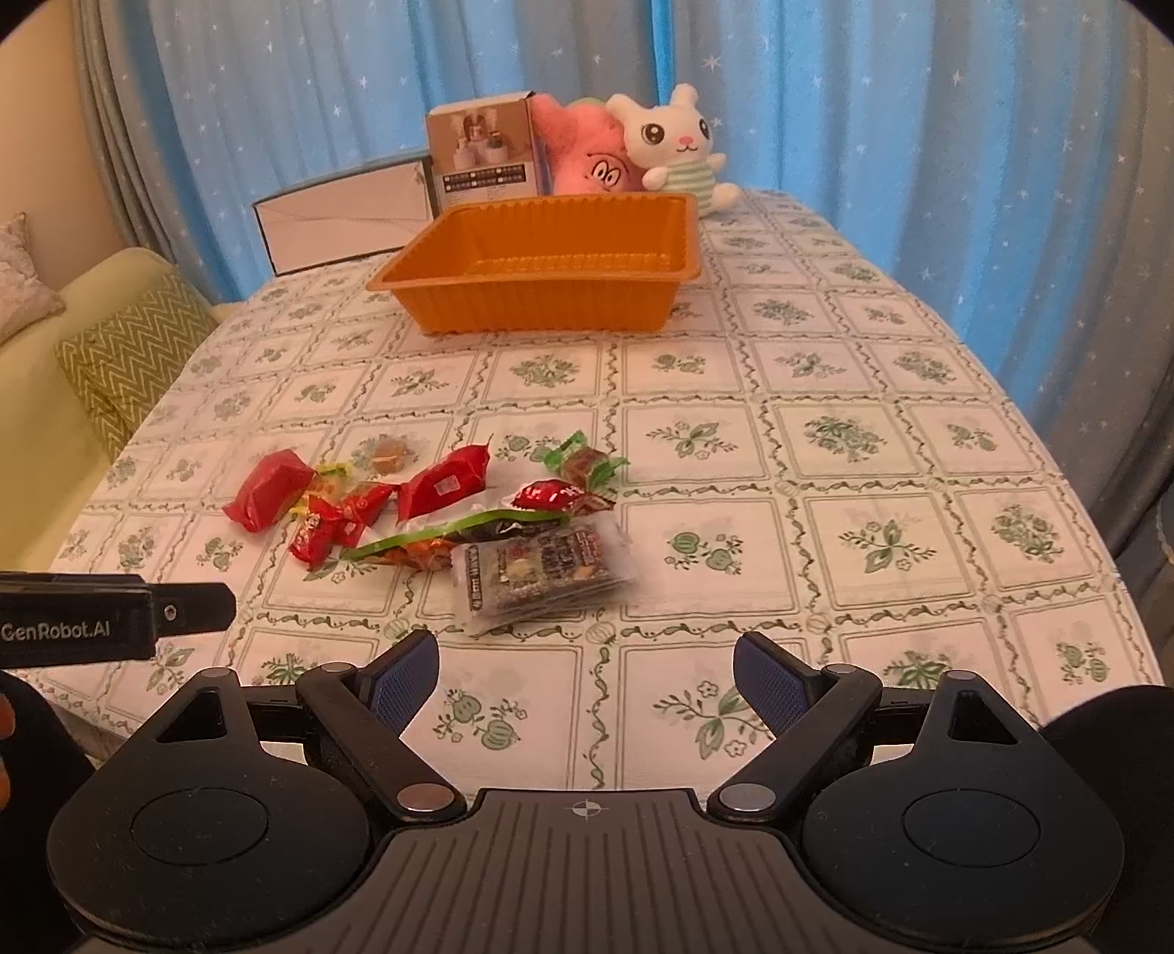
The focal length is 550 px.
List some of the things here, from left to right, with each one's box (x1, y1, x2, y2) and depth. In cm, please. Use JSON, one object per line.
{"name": "red wrapped snack", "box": [223, 449, 316, 533], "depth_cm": 31.3}
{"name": "white box", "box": [254, 152, 437, 275], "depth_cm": 62.4}
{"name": "red wrapped snack", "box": [289, 497, 345, 570], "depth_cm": 28.6}
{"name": "red wrapped snack", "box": [338, 481, 397, 547], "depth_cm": 29.8}
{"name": "orange plastic basket", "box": [368, 193, 701, 333], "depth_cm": 53.2}
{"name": "red wrapped snack", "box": [398, 445, 489, 522], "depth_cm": 29.6}
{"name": "brown cardboard box", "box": [426, 92, 542, 210], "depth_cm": 58.7}
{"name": "clear plastic snack packet", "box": [452, 512, 636, 632], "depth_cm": 24.9}
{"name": "red wrapped snack", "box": [512, 479, 613, 515], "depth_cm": 27.2}
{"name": "pink plush toy", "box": [530, 94, 644, 194], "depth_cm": 60.2}
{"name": "green snack bag", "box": [543, 431, 630, 493], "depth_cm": 31.1}
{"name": "white rabbit plush toy", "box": [606, 84, 742, 216], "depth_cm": 55.4}

